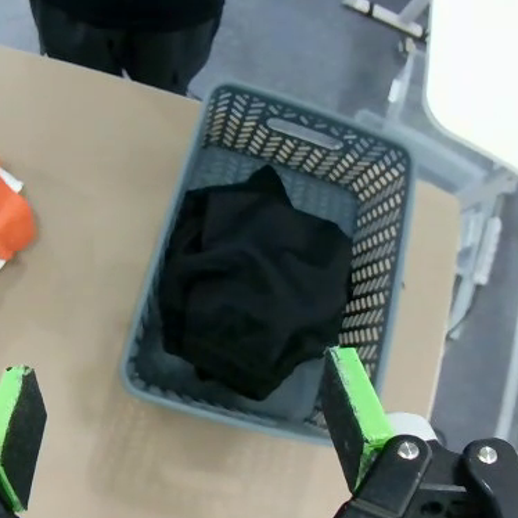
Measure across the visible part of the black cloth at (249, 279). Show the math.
Physical size ≈ 16.3 cm
Edges: (166, 259), (346, 304)
Size in the image = sqrt((346 - 166)^2 + (304 - 259)^2) = 186 px
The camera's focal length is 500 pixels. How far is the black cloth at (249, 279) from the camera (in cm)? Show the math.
Distance = focal length * physical size / size in the image = 500 * 16.3 / 186 = 43.8 cm
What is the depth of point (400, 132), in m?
1.468
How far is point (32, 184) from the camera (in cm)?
53.9
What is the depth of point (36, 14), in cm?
76.9
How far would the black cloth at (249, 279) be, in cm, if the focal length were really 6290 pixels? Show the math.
Distance = focal length * physical size / size in the image = 6290 * 16.3 / 186 = 551.2 cm
